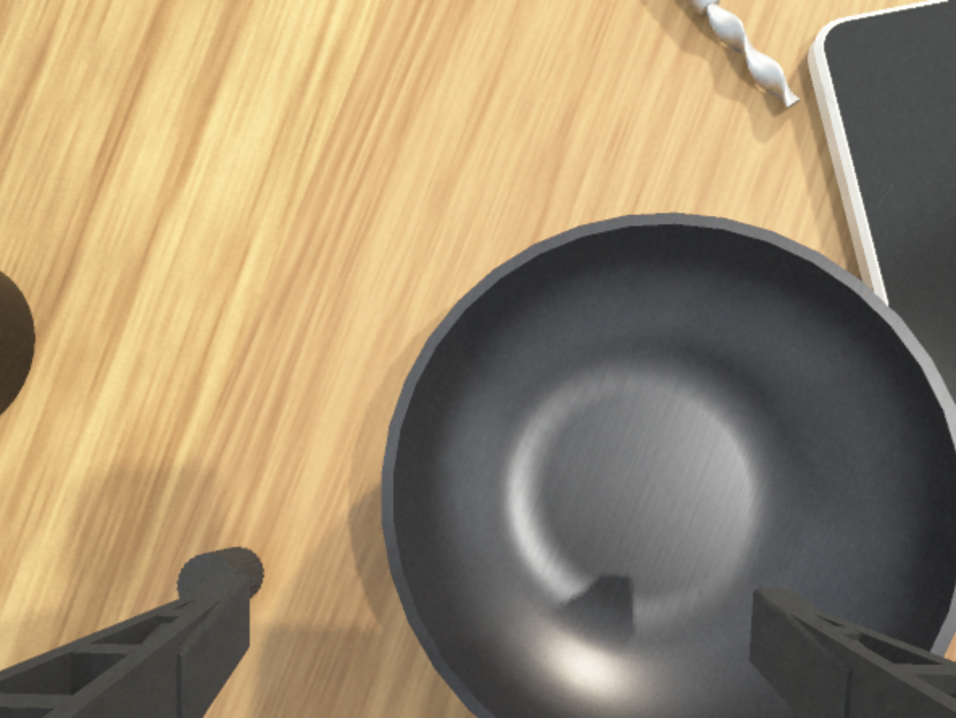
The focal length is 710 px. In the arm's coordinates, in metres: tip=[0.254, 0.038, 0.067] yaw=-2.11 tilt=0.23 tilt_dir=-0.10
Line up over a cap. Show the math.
Cap: at (221, 565)
Spot straight below the gripper: (508, 582)
Offset right in the picture ≈ -0.076 m
Offset up in the picture ≈ 0.002 m
Picture right, in the arm's axes = (cos(yaw), sin(yaw)) = (cos(-2.11), sin(-2.11)) = (-0.513, -0.858)
Picture up, in the arm's axes = (-sin(yaw), cos(yaw)) = (0.858, -0.513)
Move = offset right · picture right + offset up · picture up = -0.076 · (-0.513, -0.858) + 0.002 · (0.858, -0.513) = (0.041, 0.064) m
New position = tip + move = (0.254, 0.038) + (0.041, 0.064) = (0.295, 0.102) m
Distance to move = √(0.041² + 0.064²) = 0.076 m
Lined up before moving (within 0.02 m)? 0.076 ≥ 0.02, so no
